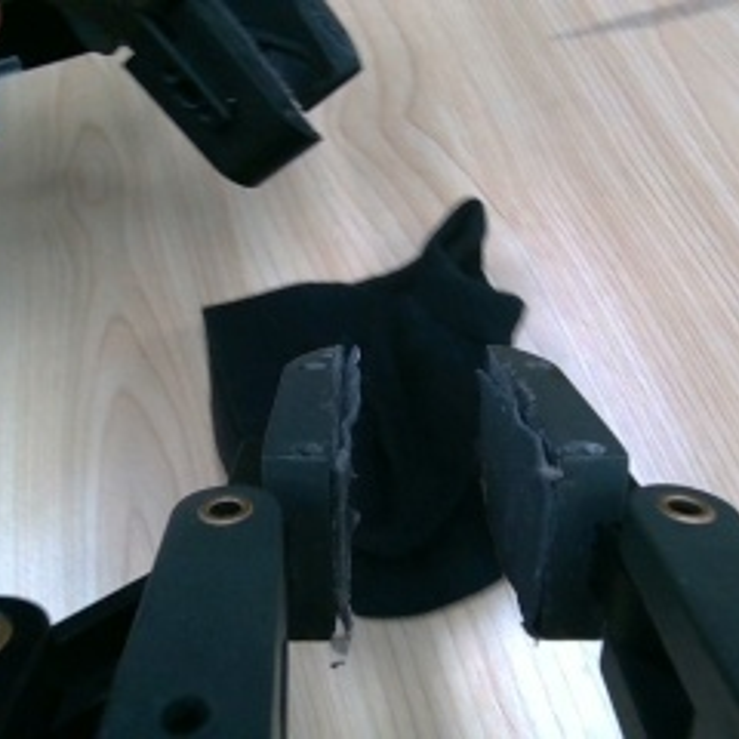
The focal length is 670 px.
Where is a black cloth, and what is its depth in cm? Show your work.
Position in the image: (420, 315)
Opposite edges: (332, 284), (459, 595)
Size in pixels = sqrt((459 - 332)**2 + (595 - 284)**2) = 336 px
Physical size ~ 9.6 cm
Distance = focal length * physical size / size in pixels = 670 * 9.6 / 336 = 19.1 cm
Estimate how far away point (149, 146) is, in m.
0.254
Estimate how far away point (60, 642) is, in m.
0.062
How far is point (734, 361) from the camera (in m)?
0.187
